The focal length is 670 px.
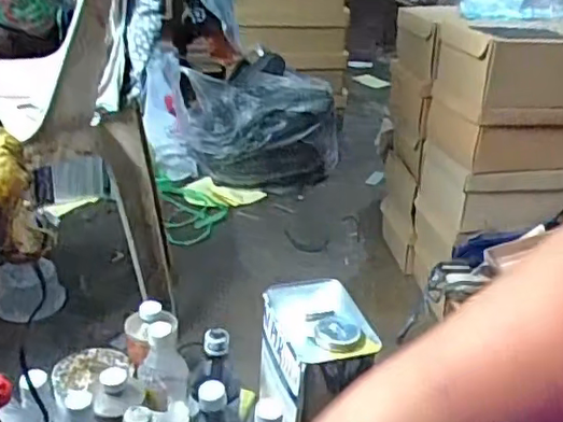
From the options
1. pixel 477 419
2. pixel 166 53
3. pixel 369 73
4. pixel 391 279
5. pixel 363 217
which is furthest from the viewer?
pixel 369 73

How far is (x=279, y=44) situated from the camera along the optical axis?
183.9 cm

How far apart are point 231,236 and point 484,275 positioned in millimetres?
581

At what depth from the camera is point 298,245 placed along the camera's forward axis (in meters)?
1.380

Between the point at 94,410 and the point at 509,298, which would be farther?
the point at 94,410

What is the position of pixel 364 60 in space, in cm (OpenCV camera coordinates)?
(30.2, -54.7, 241.6)

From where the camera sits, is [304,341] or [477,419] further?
[304,341]

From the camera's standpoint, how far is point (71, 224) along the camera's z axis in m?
1.460

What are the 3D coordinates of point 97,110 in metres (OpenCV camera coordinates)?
(-0.255, -0.139, 0.927)

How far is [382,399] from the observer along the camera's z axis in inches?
10.71

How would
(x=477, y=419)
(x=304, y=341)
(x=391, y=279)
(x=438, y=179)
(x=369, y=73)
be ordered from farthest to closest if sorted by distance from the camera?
(x=369, y=73)
(x=391, y=279)
(x=438, y=179)
(x=304, y=341)
(x=477, y=419)

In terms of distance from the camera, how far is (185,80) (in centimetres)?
151.9

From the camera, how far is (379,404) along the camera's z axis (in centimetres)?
27.1

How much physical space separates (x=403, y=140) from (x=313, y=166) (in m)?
0.416

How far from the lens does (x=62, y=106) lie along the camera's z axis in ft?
2.836

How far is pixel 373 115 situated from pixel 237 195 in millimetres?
639

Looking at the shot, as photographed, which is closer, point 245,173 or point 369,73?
point 245,173

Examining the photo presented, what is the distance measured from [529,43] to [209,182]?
2.681 ft

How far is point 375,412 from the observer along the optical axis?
268mm

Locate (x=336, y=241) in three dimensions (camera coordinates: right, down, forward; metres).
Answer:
(0.117, 0.066, 1.420)

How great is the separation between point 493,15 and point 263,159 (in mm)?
635

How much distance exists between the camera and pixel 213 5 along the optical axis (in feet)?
2.828

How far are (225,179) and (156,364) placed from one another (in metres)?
0.745
